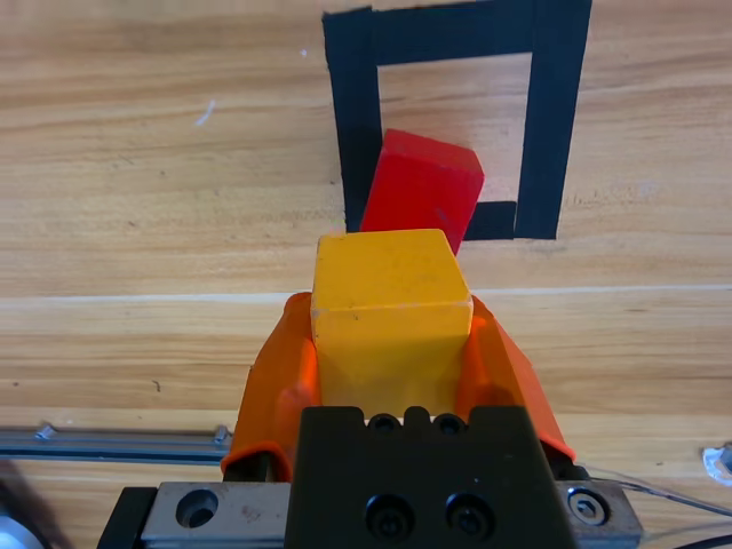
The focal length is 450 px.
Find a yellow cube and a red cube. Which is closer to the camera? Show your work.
Yellow cube: at (391, 300), depth: about 11.5 cm
Red cube: at (422, 190), depth: about 17.2 cm
Comparison: 11.5 < 17.2
Closer: yellow cube
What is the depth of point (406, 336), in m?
0.119
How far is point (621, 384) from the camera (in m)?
0.259
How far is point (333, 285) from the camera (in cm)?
12.1
